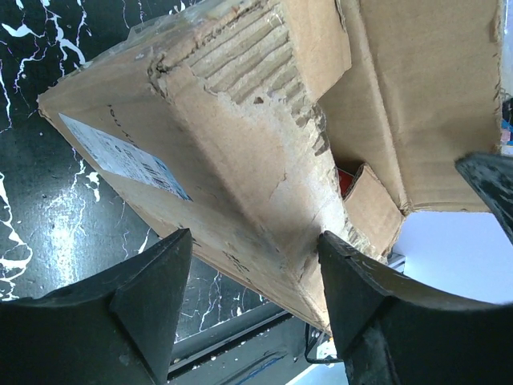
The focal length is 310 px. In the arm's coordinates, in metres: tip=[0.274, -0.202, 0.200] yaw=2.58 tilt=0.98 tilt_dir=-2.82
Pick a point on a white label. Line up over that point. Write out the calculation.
White label: at (118, 156)
Spot straight below the gripper: (253, 236)
Gap right in the picture ≈ -0.035 m
Gap up in the picture ≈ 0.036 m
Picture right, in the arm's axes = (cos(yaw), sin(yaw)) = (cos(2.58), sin(2.58)) = (-0.846, 0.533)
Picture up, in the arm's axes = (-sin(yaw), cos(yaw)) = (-0.533, -0.846)
Move = gap right × picture right + gap up × picture up = -0.035 × (-0.846, 0.533) + 0.036 × (-0.533, -0.846) = (0.010, -0.049) m
New position = tip + move = (0.274, -0.202) + (0.010, -0.049) = (0.284, -0.251) m
Distance to move = √(0.010² + (-0.049)²) = 0.050 m
Lined up to begin with (within 0.02 m)? 0.050 ≥ 0.02, so no
